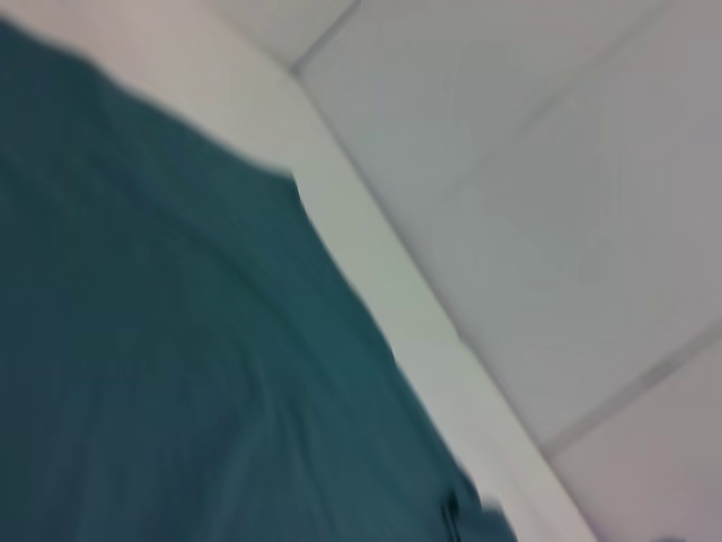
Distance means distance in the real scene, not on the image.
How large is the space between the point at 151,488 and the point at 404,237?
82.1 centimetres

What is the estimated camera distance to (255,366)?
1.551 ft

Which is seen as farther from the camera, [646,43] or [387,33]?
[387,33]

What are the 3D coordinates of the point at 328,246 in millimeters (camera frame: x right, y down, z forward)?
(-28, -33, 784)

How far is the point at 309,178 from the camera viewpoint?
2.978 feet

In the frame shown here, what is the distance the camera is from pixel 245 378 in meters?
0.453

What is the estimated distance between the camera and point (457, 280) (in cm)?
105.2

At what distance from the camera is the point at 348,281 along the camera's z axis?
2.463 ft

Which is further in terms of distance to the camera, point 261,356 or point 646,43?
point 646,43

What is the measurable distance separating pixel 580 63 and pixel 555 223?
0.796 feet

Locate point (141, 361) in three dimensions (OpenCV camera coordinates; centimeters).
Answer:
(-11.7, 4.7, 38.1)

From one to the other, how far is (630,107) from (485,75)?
230 millimetres

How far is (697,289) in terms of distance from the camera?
889mm

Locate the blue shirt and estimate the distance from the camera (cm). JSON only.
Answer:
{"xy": [169, 372], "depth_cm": 39.5}

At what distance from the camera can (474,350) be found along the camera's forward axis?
101.3 cm

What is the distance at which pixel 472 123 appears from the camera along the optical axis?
1.090m

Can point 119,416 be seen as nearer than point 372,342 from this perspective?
Yes

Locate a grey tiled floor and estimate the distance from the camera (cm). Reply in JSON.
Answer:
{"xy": [543, 203], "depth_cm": 101.1}

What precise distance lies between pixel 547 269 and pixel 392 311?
0.963ft
